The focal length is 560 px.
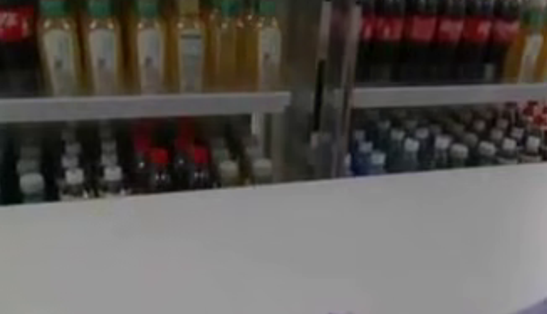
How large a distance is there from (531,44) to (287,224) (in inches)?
39.56

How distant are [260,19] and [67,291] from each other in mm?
760

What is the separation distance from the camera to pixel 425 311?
37.7 centimetres

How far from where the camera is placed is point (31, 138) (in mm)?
1173

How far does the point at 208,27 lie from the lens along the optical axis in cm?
103.0

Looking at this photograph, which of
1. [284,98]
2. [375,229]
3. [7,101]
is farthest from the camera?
[284,98]

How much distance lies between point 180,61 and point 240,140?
0.287 metres

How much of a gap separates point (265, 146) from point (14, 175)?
0.525 m

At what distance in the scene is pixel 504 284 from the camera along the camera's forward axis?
0.413 meters

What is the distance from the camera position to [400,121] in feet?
4.507

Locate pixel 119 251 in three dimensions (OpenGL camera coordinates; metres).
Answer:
(-0.116, -0.072, -0.421)

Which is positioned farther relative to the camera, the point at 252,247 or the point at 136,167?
the point at 136,167

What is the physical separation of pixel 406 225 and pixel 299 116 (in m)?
0.586

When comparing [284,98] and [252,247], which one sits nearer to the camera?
[252,247]

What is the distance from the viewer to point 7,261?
40.2 centimetres

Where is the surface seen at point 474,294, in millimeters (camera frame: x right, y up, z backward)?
(151, -103, -400)

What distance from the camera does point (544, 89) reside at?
1269mm

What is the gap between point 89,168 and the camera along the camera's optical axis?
3.519 ft

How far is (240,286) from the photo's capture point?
1.283 feet

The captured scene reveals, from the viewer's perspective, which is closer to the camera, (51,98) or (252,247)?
(252,247)

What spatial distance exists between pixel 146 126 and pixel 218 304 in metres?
0.835

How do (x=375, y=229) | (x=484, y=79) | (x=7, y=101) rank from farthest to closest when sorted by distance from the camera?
(x=484, y=79)
(x=7, y=101)
(x=375, y=229)

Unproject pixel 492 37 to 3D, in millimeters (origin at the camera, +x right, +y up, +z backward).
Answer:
(481, 259, -1217)
